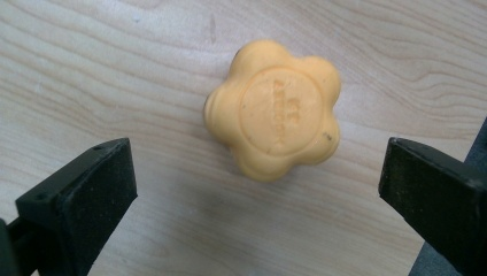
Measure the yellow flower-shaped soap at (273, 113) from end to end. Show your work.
True span ≈ 5.9 cm
Endpoints: (213, 92), (339, 137)
Apparent span = √((339 − 213)² + (137 − 92)²) = 134 px
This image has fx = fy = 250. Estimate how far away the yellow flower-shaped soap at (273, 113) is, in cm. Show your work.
Depth = focal length × true span ÷ apparent span = 250 × 5.9 ÷ 134 = 11.0 cm
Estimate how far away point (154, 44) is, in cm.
13.0
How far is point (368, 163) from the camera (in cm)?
14.8
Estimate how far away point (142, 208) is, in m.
0.137
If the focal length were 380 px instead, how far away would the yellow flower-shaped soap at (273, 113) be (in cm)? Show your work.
Depth = focal length × true span ÷ apparent span = 380 × 5.9 ÷ 134 = 16.7 cm
